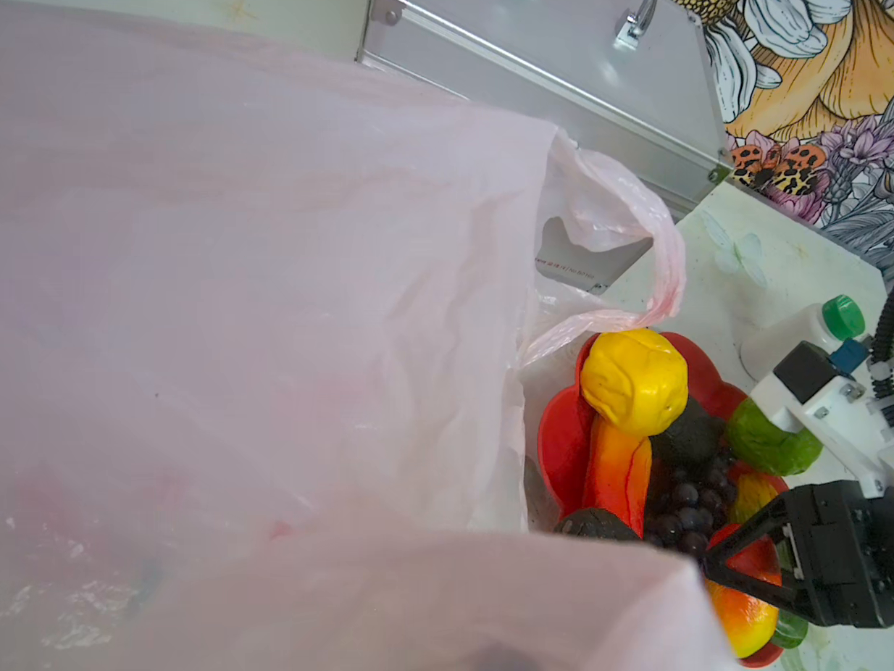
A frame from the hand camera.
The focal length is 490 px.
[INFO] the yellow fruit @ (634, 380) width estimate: 8.0 cm
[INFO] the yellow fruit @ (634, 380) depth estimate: 35.1 cm
